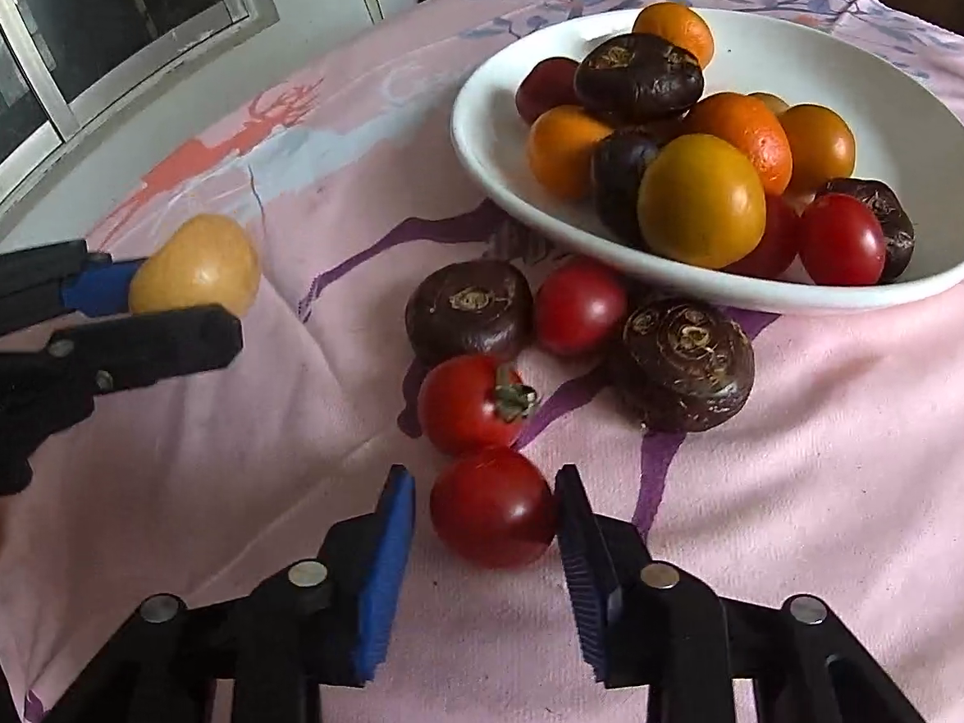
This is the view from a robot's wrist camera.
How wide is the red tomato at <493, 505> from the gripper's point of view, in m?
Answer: 0.028 m
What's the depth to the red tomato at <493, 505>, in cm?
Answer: 11.0 cm
